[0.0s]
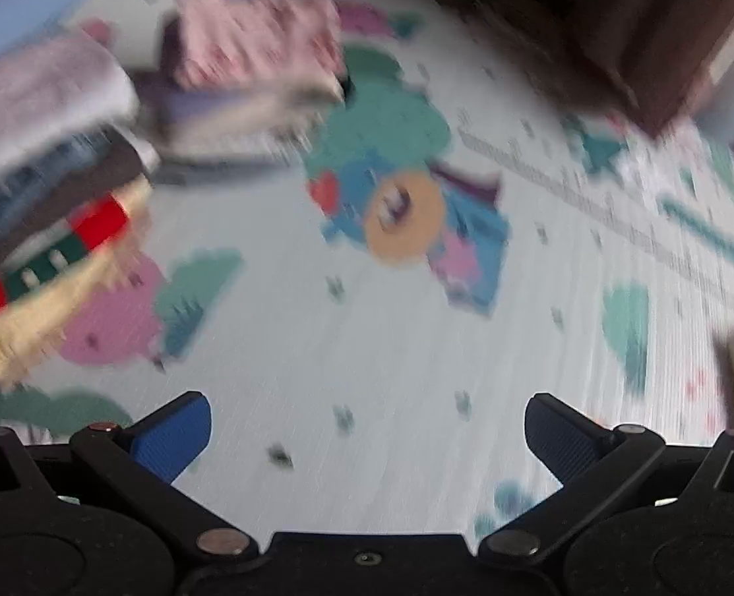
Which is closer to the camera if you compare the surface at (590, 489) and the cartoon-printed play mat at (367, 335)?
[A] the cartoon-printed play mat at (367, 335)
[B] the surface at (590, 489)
[B] the surface at (590, 489)
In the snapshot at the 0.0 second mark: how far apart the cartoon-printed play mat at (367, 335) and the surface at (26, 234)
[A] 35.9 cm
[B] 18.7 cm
[A] 35.9 cm
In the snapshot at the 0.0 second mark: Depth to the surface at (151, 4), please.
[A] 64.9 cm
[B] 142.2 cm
[A] 64.9 cm
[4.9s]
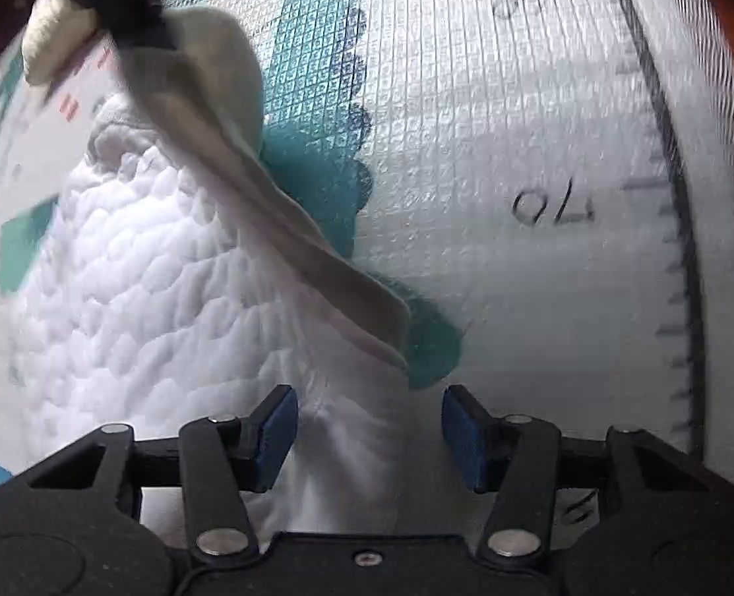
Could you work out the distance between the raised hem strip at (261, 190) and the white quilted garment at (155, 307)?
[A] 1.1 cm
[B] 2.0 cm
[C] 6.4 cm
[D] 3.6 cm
[C] 6.4 cm
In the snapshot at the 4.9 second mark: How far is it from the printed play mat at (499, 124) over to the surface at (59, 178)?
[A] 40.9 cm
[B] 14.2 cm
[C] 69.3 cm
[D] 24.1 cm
[A] 40.9 cm
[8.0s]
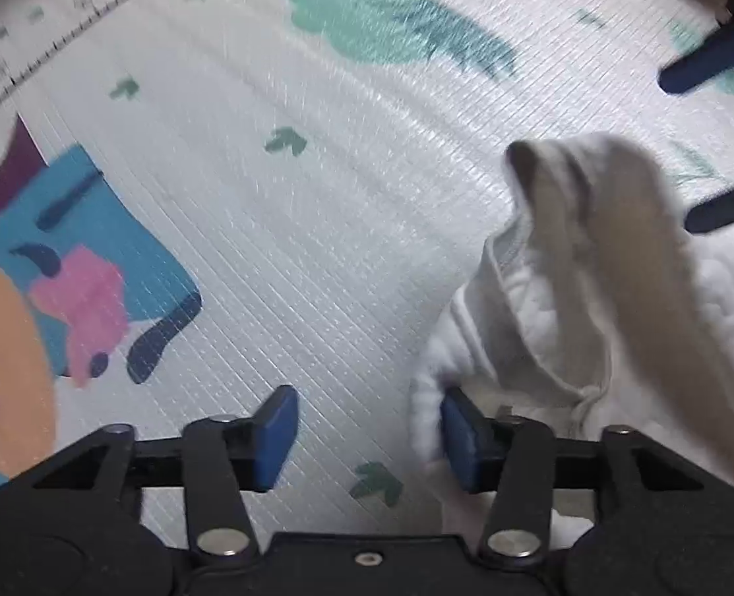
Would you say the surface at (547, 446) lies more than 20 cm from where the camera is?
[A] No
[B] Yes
[A] No
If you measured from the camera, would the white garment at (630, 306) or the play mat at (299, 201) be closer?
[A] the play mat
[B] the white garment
[B] the white garment
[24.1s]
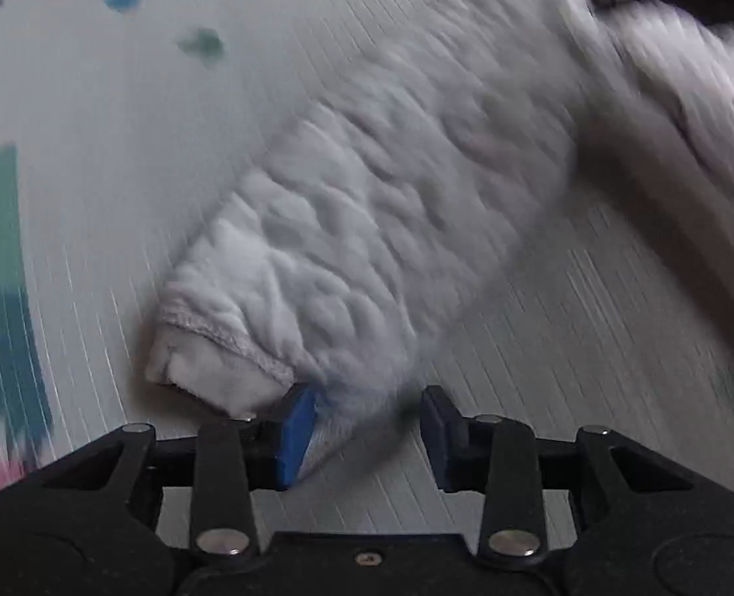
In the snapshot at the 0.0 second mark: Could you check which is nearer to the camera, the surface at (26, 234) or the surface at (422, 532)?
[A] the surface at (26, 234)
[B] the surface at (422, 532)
[A] the surface at (26, 234)
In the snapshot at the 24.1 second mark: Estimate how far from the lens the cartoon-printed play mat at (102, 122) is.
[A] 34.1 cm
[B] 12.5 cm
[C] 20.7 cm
[C] 20.7 cm
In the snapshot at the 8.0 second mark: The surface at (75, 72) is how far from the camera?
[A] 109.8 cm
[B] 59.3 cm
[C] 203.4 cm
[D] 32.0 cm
[D] 32.0 cm
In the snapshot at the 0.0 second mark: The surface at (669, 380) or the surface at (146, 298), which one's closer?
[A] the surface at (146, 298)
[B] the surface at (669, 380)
[A] the surface at (146, 298)
